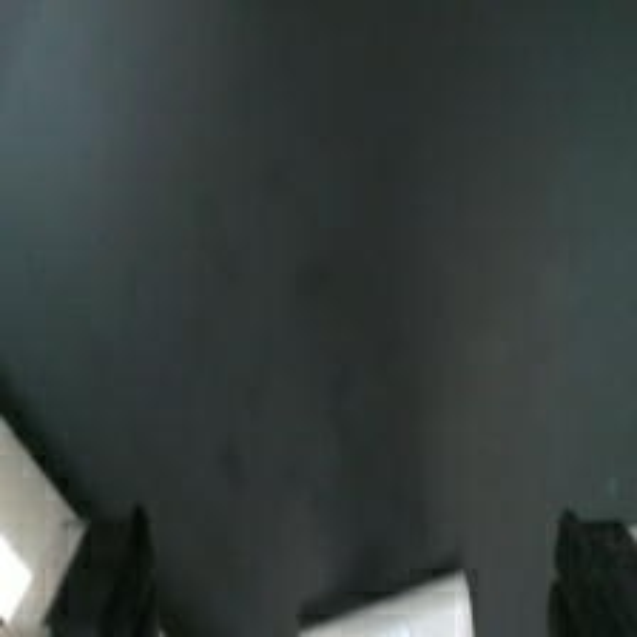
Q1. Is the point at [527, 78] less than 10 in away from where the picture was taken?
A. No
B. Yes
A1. B. Yes

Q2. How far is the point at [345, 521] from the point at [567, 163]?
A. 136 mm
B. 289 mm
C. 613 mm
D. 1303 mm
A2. A. 136 mm

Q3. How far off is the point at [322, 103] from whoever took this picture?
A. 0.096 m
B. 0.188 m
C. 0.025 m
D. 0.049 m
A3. B. 0.188 m

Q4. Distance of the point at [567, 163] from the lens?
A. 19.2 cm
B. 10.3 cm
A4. A. 19.2 cm

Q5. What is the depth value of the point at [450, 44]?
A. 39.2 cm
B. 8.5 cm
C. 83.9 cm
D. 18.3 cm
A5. D. 18.3 cm

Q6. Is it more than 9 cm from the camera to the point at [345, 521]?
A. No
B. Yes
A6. B. Yes

